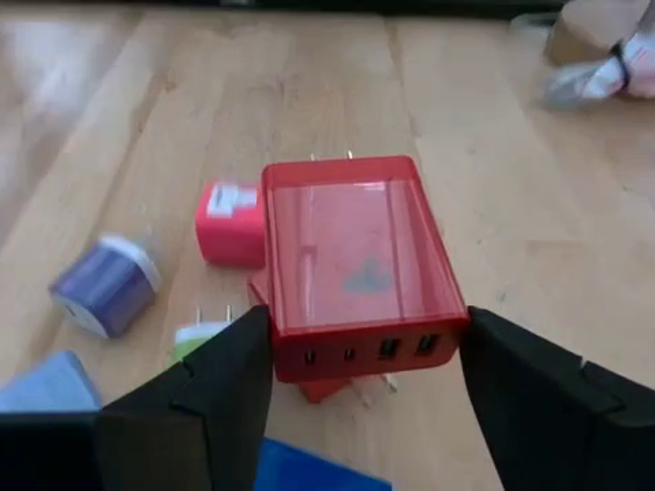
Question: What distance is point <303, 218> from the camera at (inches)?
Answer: 4.6

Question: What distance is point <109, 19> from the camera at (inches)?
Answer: 16.2

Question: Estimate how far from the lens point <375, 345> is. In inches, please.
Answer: 4.0

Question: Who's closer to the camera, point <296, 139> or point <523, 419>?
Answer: point <523, 419>

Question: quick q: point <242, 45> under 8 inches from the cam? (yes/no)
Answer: No

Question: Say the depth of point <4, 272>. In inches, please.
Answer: 8.5

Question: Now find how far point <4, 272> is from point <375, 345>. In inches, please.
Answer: 8.2

